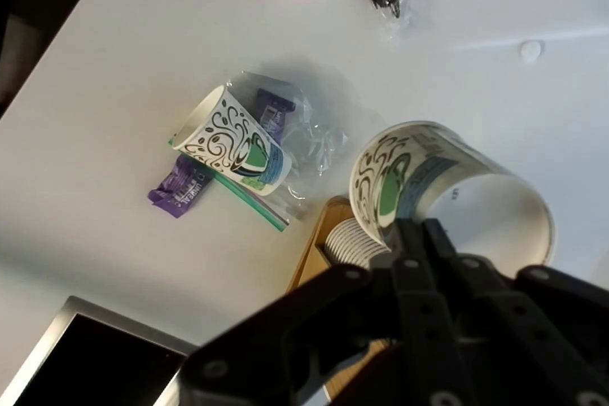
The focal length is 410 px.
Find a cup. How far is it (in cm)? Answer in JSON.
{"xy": [223, 138], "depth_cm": 43.2}
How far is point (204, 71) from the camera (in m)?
0.48
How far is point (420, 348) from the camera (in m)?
0.08
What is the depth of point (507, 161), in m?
0.66
